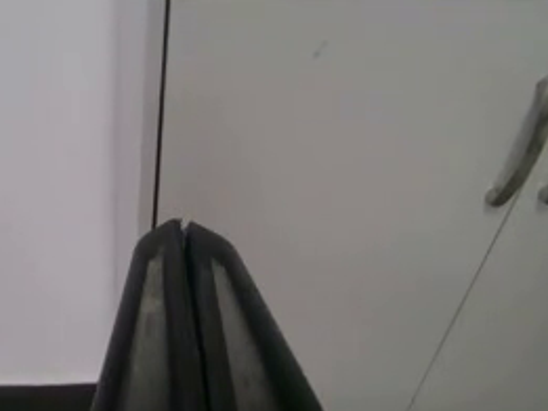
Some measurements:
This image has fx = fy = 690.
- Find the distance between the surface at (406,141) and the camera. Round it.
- 0.50 meters.
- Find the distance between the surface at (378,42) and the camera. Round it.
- 0.45 meters.
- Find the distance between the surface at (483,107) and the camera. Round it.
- 0.50 meters.
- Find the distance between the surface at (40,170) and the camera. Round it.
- 0.77 meters.
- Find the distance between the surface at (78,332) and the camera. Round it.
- 0.94 meters.
